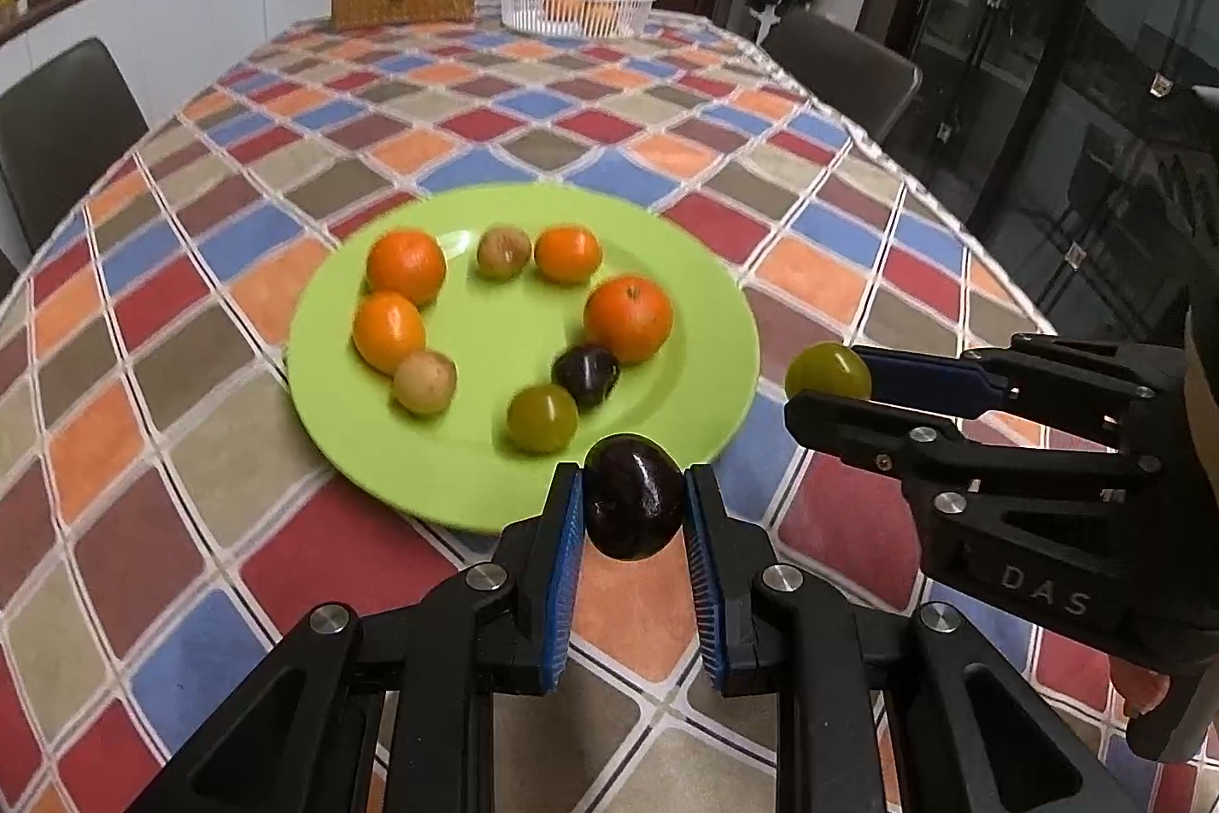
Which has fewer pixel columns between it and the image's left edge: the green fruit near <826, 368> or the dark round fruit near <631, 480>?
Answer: the dark round fruit
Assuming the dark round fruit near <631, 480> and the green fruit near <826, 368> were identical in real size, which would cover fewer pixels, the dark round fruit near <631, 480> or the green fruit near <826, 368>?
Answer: the green fruit
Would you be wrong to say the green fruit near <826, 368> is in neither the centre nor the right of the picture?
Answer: yes
